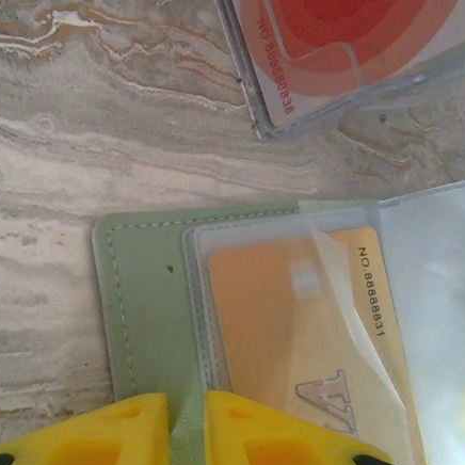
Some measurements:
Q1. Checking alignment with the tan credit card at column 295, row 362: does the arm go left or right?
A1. right

